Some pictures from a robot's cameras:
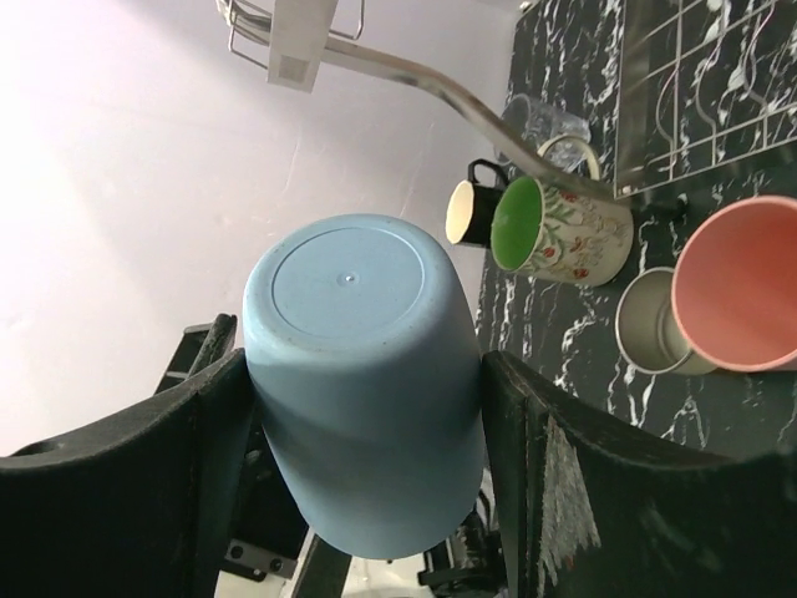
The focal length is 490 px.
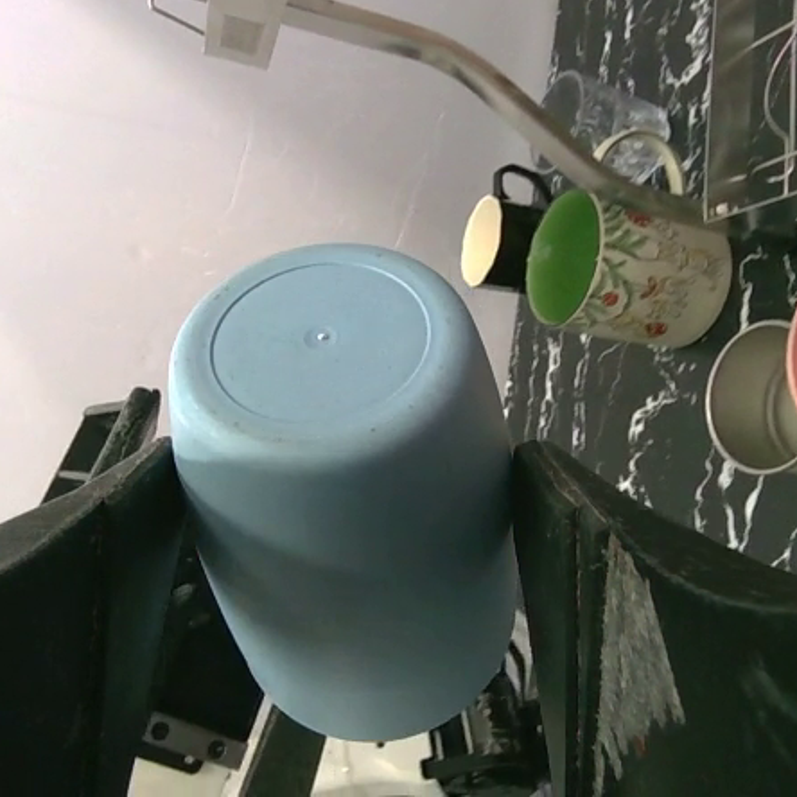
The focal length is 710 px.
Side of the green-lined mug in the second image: right.
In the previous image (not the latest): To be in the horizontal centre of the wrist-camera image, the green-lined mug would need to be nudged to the left.
